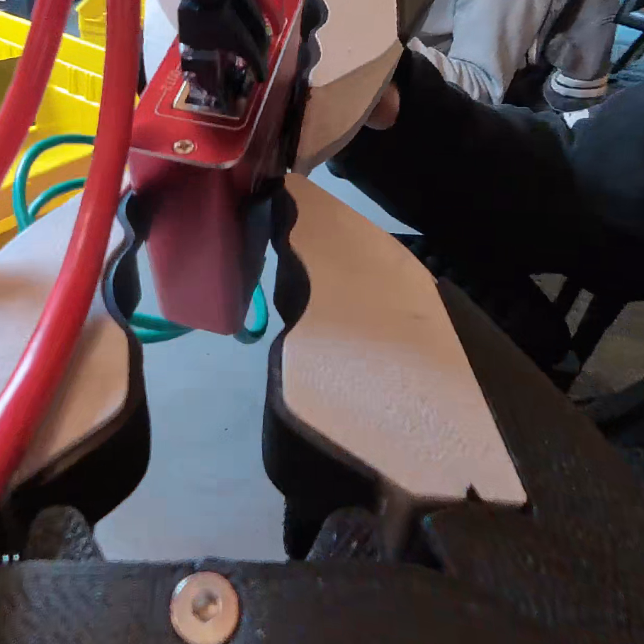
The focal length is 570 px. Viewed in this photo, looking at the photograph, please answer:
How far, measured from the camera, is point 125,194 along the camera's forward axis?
0.356 ft

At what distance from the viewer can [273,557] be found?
0.271 m

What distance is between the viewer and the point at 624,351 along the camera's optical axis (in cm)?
153.7

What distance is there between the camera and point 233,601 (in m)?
0.056

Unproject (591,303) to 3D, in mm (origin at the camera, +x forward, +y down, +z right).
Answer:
(764, -37, 302)

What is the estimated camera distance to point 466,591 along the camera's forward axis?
0.061m

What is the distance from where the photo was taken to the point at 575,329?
0.816 m

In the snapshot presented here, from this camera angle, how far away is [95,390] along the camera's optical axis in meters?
0.073

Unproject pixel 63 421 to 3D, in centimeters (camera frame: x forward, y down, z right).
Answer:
(6.9, 1.2, -3.3)

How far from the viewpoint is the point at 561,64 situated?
906mm

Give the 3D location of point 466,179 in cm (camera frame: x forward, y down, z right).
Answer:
(39.1, -9.9, 8.9)

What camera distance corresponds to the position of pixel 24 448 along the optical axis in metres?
0.064
